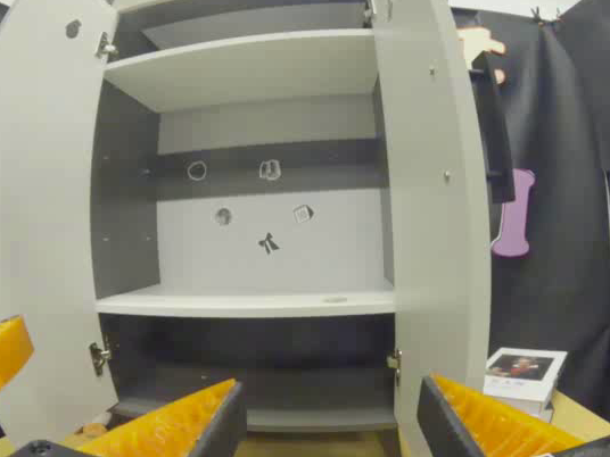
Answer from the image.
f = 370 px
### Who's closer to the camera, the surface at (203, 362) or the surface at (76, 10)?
The surface at (76, 10), by the look of it.

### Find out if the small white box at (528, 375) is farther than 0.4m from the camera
yes

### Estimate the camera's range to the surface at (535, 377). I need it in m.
Its depth is about 0.551m.

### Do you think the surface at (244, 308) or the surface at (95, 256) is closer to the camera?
The surface at (244, 308), it seems.

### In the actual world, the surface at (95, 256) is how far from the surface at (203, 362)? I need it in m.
Looks like 0.339m.

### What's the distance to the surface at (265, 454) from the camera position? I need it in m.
Maybe 0.495m.

